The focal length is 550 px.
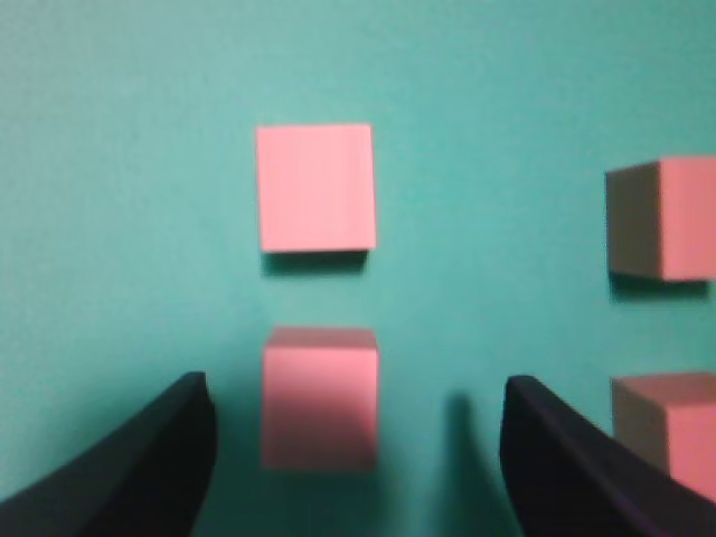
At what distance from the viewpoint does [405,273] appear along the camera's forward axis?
16.7cm

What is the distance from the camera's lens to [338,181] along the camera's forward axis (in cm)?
13.8

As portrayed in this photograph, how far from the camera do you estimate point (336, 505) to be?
0.553ft

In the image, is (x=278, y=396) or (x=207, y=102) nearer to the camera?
(x=278, y=396)

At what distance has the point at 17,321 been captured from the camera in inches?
6.47

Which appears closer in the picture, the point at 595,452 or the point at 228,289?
the point at 595,452

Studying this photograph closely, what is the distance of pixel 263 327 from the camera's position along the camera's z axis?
0.17 meters

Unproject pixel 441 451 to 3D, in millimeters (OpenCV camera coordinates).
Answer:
(25, 62, 168)

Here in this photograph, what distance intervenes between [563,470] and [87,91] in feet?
0.52

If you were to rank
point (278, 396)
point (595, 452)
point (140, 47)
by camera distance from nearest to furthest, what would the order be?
1. point (595, 452)
2. point (278, 396)
3. point (140, 47)

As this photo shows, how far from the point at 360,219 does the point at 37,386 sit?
111 millimetres

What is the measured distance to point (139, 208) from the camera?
6.49 inches

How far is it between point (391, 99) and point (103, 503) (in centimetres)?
13.0

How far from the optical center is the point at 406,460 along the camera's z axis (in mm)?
168

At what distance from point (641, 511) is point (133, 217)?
0.481 ft

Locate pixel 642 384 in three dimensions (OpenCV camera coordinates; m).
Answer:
(0.082, 0.040, 0.162)

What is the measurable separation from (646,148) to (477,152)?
0.168 ft

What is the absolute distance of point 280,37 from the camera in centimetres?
16.6

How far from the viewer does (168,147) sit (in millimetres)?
165

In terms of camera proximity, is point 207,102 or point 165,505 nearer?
point 165,505

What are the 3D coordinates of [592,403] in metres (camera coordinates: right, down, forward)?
(0.071, 0.047, 0.169)

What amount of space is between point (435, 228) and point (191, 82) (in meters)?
0.09

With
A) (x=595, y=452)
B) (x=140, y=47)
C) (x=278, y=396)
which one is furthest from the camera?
(x=140, y=47)
